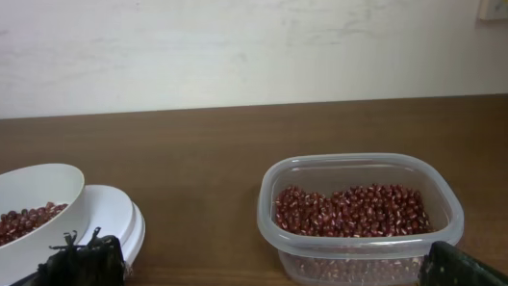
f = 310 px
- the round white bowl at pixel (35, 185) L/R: left
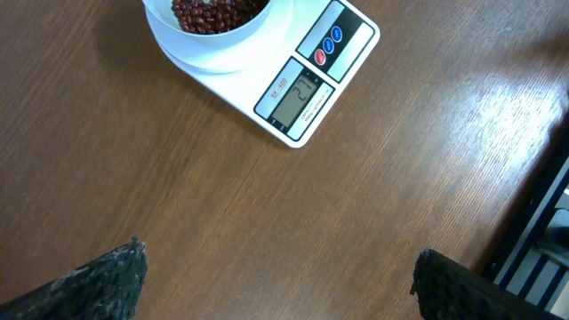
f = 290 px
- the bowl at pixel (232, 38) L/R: left
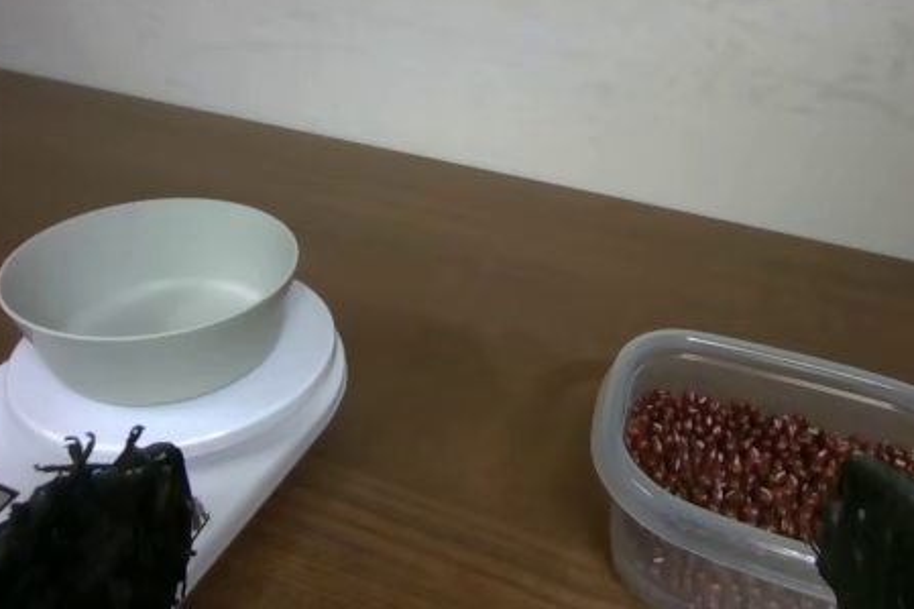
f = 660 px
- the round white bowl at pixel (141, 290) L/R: left
